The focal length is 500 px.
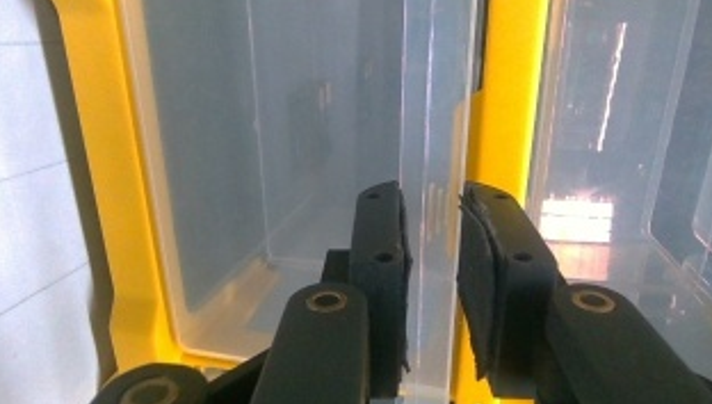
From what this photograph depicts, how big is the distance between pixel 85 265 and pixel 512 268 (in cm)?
12.6

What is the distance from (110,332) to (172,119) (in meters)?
0.062

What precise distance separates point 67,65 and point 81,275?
0.057m

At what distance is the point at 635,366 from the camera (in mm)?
54

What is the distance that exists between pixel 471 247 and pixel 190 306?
95 millimetres

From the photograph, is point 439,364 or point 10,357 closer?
point 439,364

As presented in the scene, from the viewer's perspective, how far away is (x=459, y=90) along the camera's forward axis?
0.284 ft

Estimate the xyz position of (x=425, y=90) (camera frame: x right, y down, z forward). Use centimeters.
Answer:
(1.2, -2.0, 8.7)

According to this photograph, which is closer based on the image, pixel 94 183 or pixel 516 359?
pixel 516 359

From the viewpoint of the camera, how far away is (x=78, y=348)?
146mm

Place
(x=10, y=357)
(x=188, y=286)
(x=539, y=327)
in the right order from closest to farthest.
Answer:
(x=539, y=327) → (x=10, y=357) → (x=188, y=286)

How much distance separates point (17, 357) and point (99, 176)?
0.049 meters

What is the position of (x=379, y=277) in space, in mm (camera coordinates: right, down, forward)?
(4, 11, 73)

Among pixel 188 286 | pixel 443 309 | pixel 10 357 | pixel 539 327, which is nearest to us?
pixel 539 327

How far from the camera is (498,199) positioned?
0.290 feet

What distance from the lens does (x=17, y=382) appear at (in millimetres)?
128

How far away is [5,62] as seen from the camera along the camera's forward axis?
0.120 meters

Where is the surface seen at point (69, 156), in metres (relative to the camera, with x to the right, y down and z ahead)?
(-0.076, -0.012, 0.138)

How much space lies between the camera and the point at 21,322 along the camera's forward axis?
12.8cm

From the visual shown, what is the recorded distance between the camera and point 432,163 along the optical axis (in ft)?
0.298

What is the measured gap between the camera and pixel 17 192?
0.409ft

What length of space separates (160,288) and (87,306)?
0.086 ft
